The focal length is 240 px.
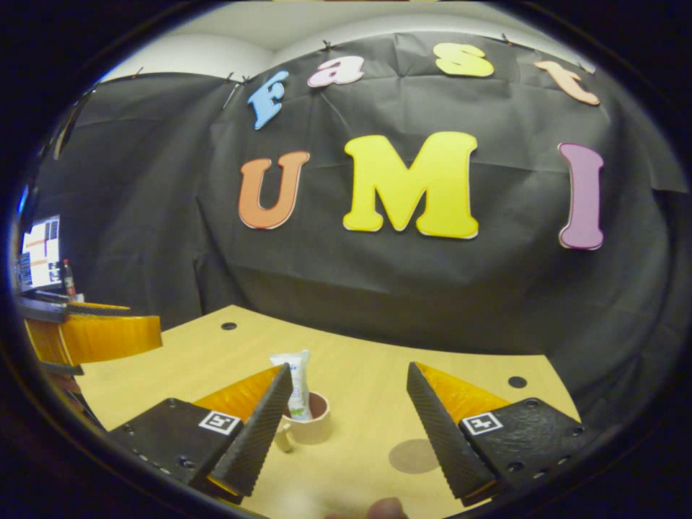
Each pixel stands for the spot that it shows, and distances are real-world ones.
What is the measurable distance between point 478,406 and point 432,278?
1.818 feet

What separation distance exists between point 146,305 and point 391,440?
101.3cm

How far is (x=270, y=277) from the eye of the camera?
2.755 feet

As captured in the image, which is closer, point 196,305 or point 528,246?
point 528,246

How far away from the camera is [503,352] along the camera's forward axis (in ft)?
1.73

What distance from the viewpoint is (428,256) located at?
1.963 ft

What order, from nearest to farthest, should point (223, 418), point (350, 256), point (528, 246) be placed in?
point (223, 418) → point (528, 246) → point (350, 256)

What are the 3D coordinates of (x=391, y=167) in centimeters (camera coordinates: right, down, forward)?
(12.4, -29.4, 61.3)

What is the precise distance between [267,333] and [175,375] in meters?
0.35

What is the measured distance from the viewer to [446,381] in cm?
9.8

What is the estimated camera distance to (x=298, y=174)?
77.9 centimetres

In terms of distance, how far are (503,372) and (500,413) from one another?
1.867 ft

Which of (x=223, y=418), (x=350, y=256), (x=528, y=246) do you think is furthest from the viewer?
(x=350, y=256)

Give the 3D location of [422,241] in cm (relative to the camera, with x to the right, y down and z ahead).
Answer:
(20.2, -5.6, 60.4)

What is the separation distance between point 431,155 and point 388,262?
0.36 meters

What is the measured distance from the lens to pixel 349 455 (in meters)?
0.24

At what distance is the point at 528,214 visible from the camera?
0.45m

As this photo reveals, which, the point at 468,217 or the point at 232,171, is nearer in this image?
the point at 468,217

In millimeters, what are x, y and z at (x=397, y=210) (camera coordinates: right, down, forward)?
(140, -153, 627)

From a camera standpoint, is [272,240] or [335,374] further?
[272,240]

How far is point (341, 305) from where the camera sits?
0.73 meters

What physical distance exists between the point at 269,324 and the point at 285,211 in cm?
45.4

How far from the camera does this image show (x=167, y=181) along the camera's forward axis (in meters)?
0.73
